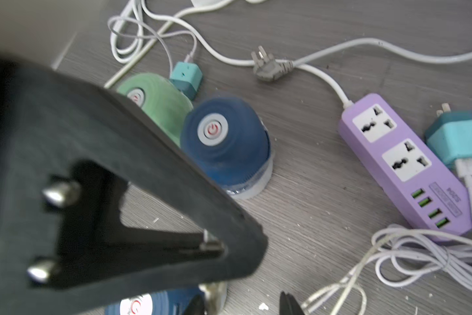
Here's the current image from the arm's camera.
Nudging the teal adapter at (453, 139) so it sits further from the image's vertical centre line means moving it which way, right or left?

right

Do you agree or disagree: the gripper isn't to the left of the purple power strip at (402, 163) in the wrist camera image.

disagree

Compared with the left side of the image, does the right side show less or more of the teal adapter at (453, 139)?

more

